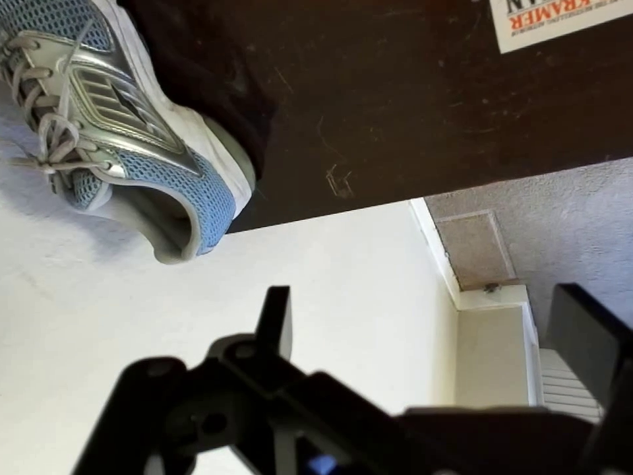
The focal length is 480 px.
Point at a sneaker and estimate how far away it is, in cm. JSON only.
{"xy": [141, 167], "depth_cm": 31.8}
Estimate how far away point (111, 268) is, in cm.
44.8
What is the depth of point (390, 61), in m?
0.33
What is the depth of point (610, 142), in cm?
34.6
